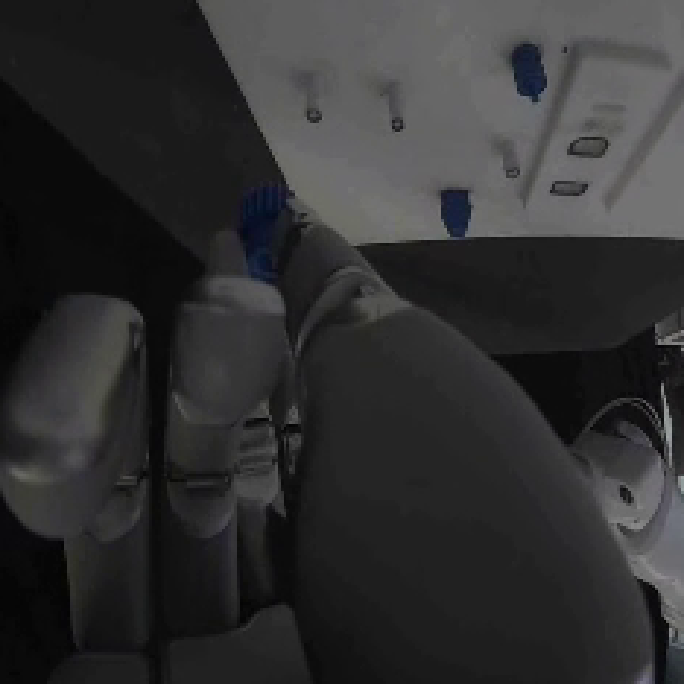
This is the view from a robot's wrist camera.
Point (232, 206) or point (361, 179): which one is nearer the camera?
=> point (361, 179)
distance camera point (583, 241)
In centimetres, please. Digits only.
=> 29.5
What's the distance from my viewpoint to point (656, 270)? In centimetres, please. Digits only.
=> 32.7
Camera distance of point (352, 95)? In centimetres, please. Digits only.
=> 18.0
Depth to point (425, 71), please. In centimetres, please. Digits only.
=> 16.6
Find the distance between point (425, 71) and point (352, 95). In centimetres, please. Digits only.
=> 3.7
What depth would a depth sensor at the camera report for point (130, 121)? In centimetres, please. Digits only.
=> 19.3
